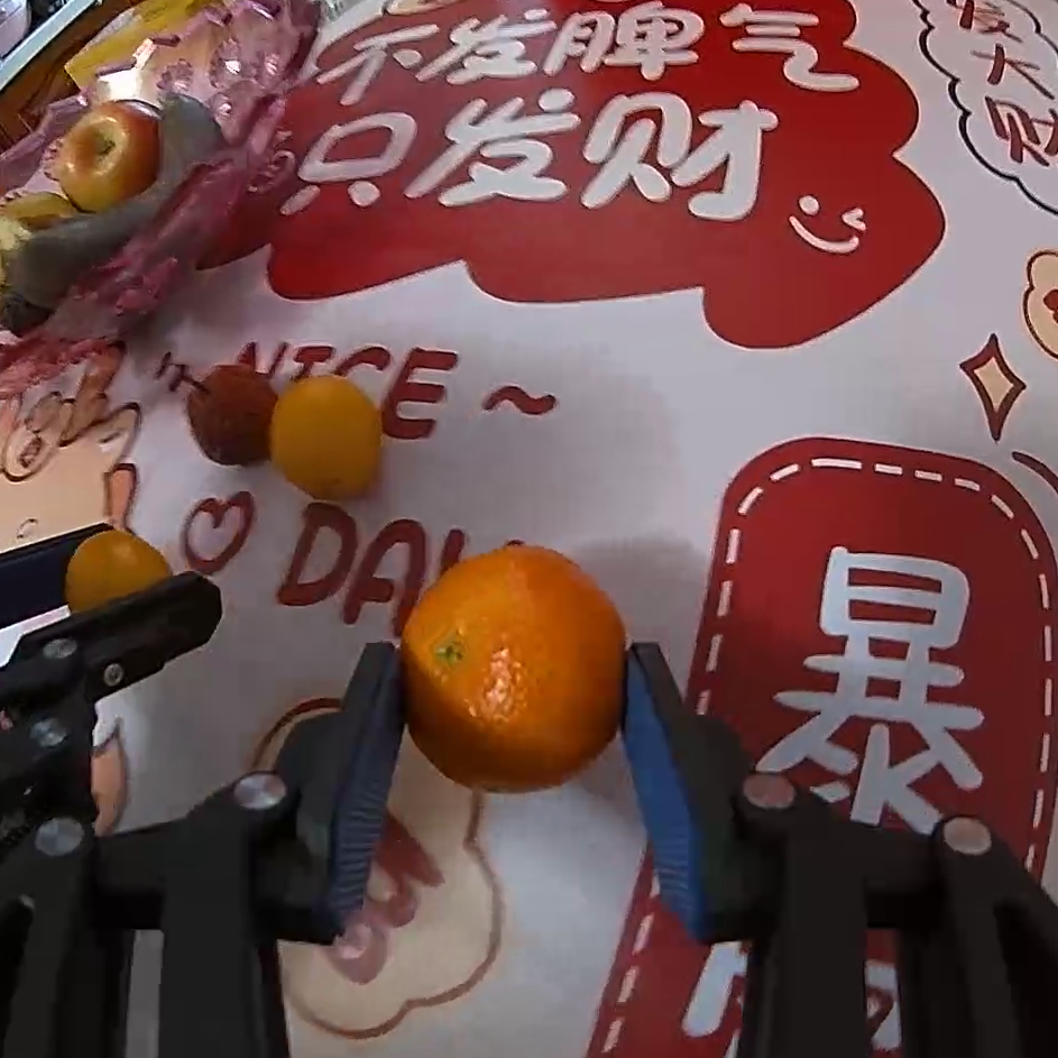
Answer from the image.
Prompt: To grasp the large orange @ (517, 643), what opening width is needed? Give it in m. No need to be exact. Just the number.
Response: 0.04

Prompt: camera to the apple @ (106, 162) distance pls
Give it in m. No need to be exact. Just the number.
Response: 0.27

